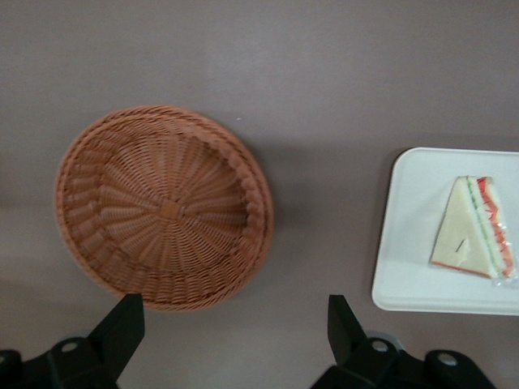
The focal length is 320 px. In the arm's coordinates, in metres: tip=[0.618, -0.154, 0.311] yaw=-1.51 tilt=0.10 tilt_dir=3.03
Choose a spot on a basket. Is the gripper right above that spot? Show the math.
Basket: pixel (165, 212)
Where the gripper would land: (254, 188)
Offset right in the image ≈ -0.133 m
Offset up in the image ≈ -0.047 m
Image right, in the arm's axes = (cos(yaw), sin(yaw)) = (cos(-1.51), sin(-1.51)) = (0.061, -0.998)
Image up, in the arm's axes = (-sin(yaw), cos(yaw)) = (0.998, 0.061)
Move = offset right * image right + offset up * image up = -0.133 * (0.061, -0.998) + (-0.047) * (0.998, 0.061) = (-0.055, 0.130) m
Goal = tip + move = (0.618, -0.154) + (-0.055, 0.130) = (0.563, -0.024) m
Distance to move = sqrt((-0.055)^2 + 0.130^2) = 0.141 m
Lined up (within 0.02 m)? 0.141 >= 0.02, so no
